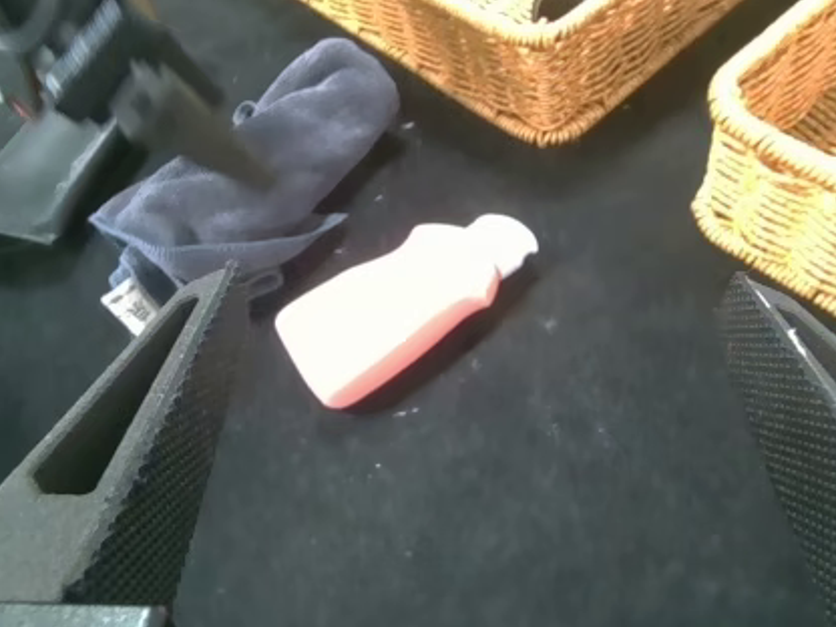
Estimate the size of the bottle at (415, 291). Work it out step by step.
True span ~ 11.5 cm
Edge pixels: (297, 370), (517, 224)
Apparent span = sqrt((517 - 297)**2 + (370 - 224)**2) = 264 px
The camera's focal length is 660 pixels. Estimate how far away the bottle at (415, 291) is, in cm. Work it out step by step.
Depth = focal length * true span / apparent span = 660 * 11.5 / 264 = 28.8 cm
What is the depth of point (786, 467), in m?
0.10
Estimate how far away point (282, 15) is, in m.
0.46
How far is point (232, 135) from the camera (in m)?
0.28
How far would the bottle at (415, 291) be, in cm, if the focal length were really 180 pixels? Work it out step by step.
Depth = focal length * true span / apparent span = 180 * 11.5 / 264 = 7.8 cm
